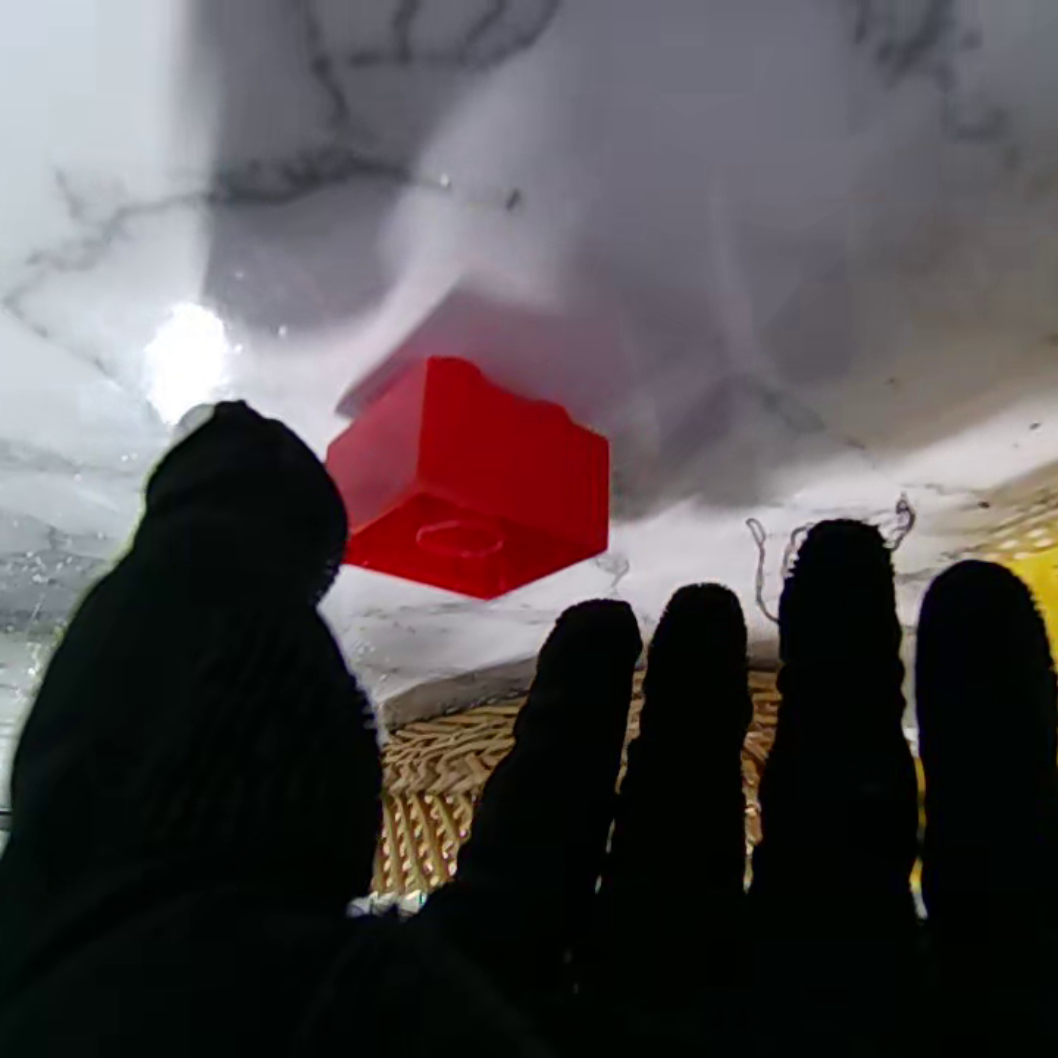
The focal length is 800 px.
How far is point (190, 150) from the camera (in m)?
0.080
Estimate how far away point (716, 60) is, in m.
0.072
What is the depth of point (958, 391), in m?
0.122
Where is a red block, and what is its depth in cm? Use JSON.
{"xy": [466, 468], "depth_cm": 10.5}
